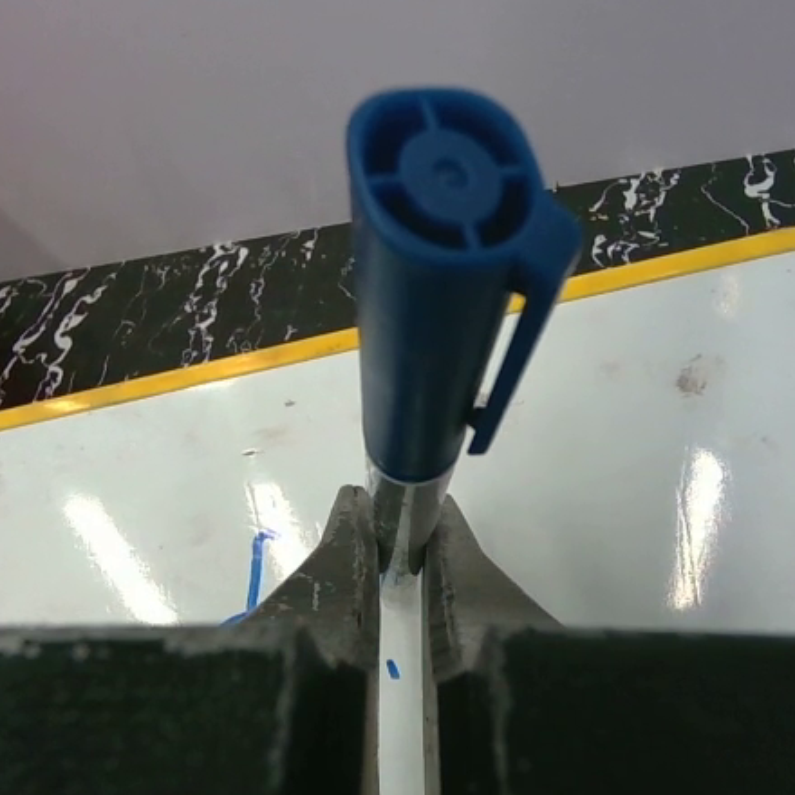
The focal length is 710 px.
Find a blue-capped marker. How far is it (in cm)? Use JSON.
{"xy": [458, 224], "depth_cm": 4.8}
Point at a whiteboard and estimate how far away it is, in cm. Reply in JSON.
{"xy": [720, 458], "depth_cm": 17.6}
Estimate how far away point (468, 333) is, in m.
0.06
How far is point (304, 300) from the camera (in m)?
0.55
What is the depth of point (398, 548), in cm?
11.4
